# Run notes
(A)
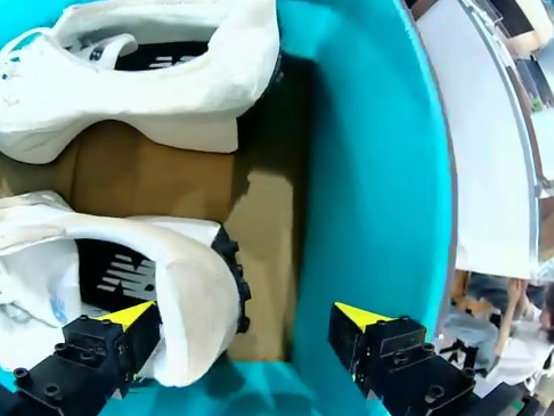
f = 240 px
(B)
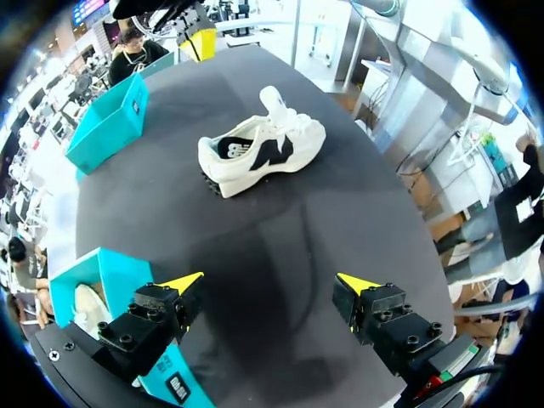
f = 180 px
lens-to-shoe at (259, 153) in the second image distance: 0.304 m
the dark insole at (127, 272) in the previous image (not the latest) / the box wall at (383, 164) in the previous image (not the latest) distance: 0.163 m
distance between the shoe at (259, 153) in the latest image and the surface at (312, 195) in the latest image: 0.142 m
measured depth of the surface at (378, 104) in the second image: 0.914 m
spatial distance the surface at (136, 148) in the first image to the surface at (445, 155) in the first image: 0.208 m
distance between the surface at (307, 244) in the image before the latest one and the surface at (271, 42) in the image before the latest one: 0.151 m
